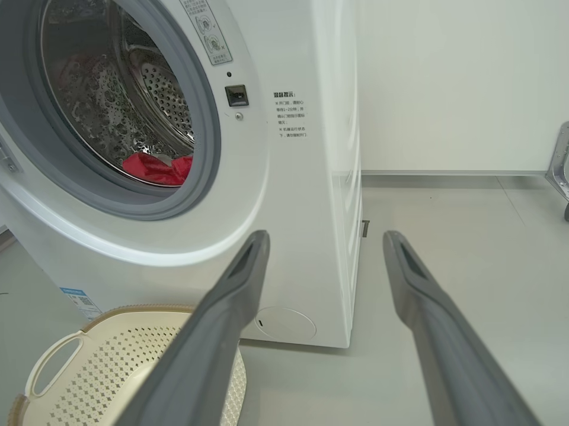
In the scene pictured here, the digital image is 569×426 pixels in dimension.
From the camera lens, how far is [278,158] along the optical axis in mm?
329

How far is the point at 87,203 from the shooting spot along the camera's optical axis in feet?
1.55

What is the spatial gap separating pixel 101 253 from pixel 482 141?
3.146 feet

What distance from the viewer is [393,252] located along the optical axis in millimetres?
105

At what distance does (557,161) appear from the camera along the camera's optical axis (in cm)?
76.9

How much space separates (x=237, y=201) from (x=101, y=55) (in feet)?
1.74

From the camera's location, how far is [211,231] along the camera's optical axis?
43.8 centimetres

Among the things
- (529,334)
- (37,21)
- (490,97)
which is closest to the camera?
(37,21)

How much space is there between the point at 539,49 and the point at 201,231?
86.6 centimetres

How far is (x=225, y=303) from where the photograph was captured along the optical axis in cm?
8.1

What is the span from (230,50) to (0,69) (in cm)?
31.8

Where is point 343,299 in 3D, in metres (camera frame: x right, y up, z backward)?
(0.091, -0.133, -0.441)

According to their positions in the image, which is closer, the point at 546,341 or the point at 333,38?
the point at 333,38

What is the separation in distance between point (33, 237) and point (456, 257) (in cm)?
86.9

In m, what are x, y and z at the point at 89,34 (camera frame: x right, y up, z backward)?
(-0.375, 0.347, -0.617)

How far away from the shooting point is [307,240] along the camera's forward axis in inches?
15.12

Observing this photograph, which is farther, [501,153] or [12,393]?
[501,153]

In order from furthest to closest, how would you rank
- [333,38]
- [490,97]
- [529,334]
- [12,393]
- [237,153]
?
[490,97] → [12,393] → [529,334] → [237,153] → [333,38]

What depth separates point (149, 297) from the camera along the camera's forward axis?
54.6cm

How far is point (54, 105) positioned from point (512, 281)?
3.025ft

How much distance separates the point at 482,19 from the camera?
657mm

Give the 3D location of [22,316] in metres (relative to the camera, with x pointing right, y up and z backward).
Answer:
(-0.666, -0.265, -0.772)
